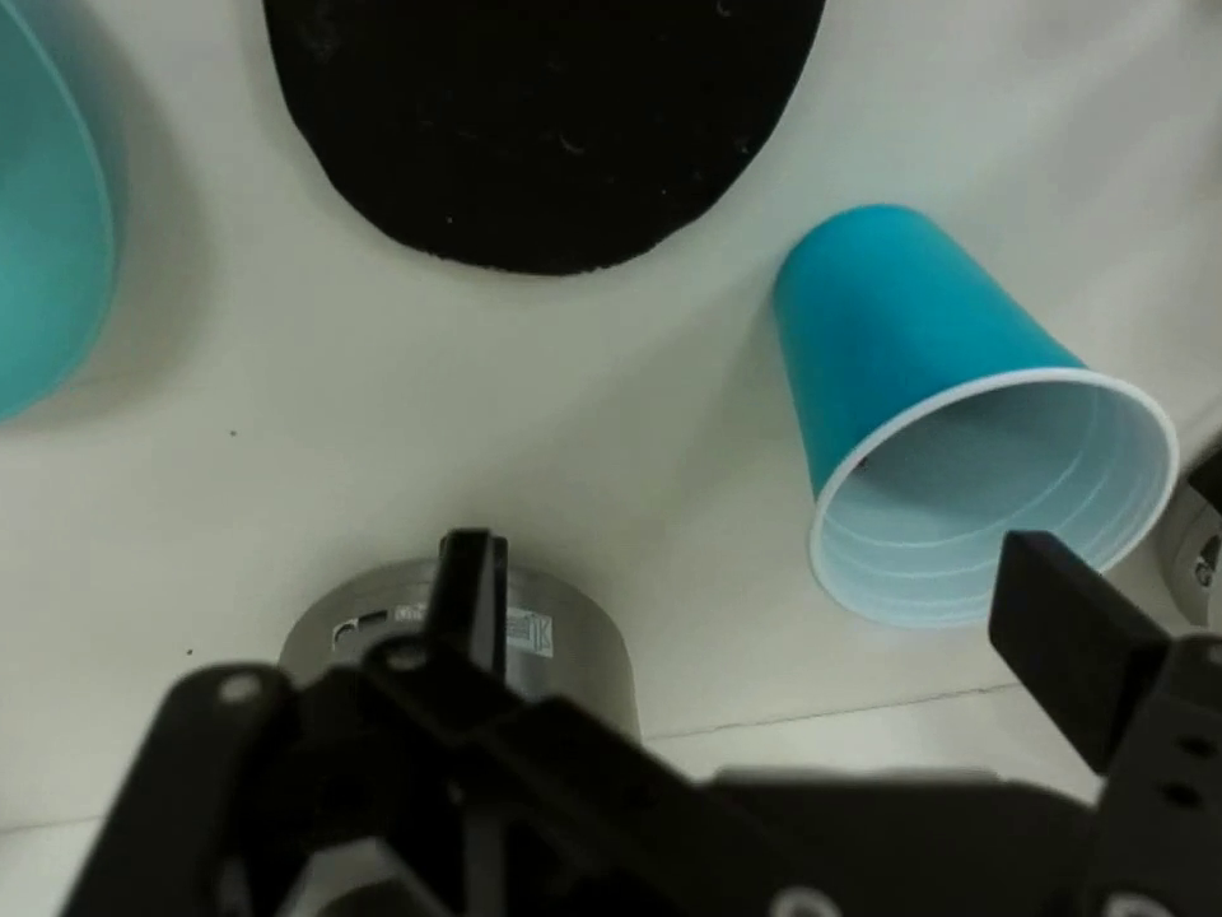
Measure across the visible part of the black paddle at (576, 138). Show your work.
True span ≈ 14.2 cm
Edge pixels: (304, 138), (768, 138)
Span in the image = 768 − 304 = 464 px
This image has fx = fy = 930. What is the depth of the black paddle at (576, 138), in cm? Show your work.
Distance from the camera = focal length × true span ÷ span in the image = 930 × 14.2 ÷ 464 = 28.5 cm
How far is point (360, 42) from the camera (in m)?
0.266
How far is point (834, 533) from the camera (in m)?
0.275
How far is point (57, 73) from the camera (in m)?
0.237
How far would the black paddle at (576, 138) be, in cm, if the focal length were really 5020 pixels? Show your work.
Distance from the camera = focal length × true span ÷ span in the image = 5020 × 14.2 ÷ 464 = 153.6 cm
